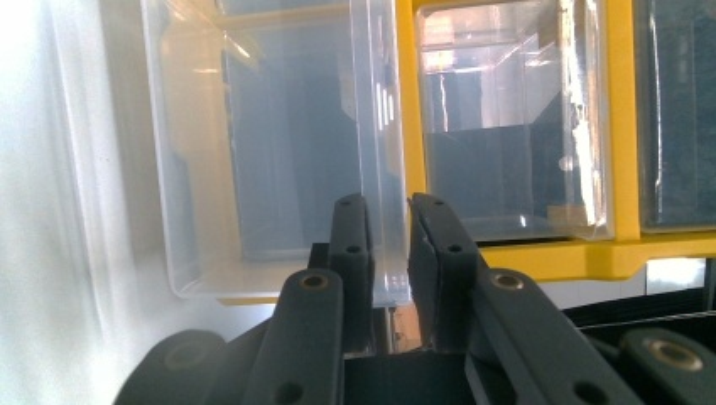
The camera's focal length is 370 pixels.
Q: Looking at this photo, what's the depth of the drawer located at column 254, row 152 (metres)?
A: The camera is 0.166 m from the drawer located at column 254, row 152.
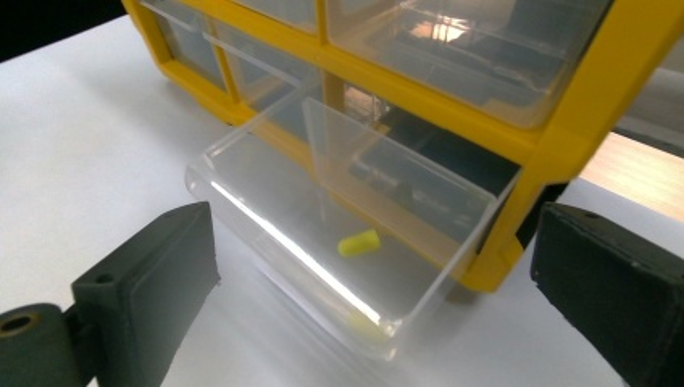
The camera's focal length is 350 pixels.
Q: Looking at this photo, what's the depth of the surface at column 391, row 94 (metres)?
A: The camera is 0.170 m from the surface at column 391, row 94.
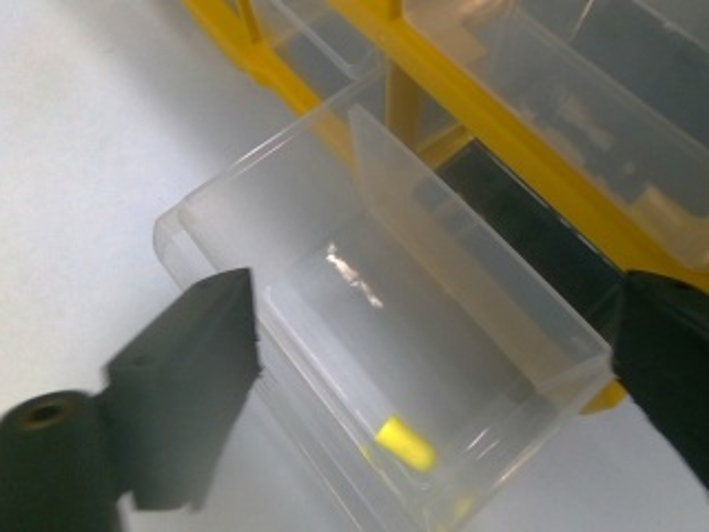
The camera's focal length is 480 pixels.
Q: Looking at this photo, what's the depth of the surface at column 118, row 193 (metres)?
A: The camera is 0.273 m from the surface at column 118, row 193.
